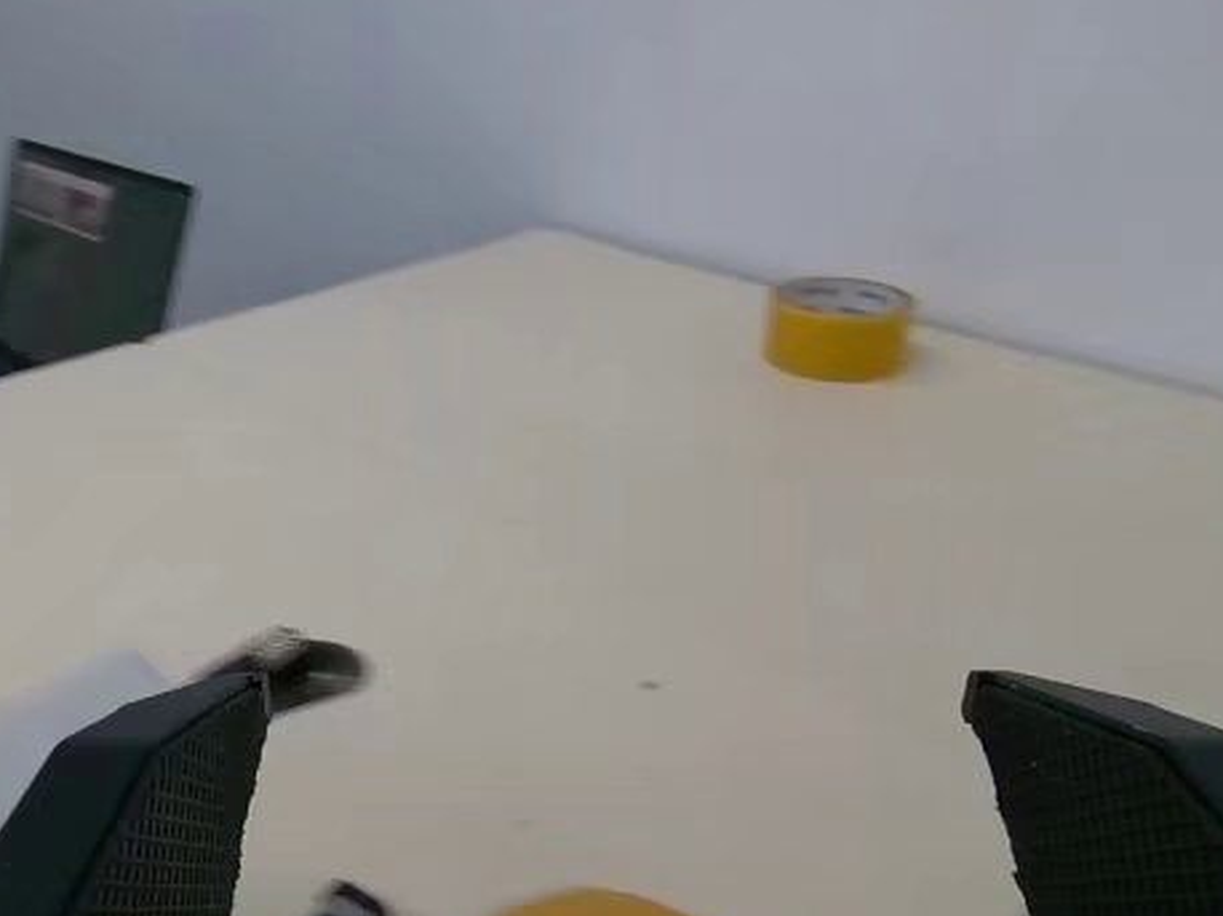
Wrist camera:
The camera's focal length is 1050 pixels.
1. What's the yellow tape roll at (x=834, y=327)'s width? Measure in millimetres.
73
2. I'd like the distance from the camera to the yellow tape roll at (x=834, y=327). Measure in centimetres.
57.1
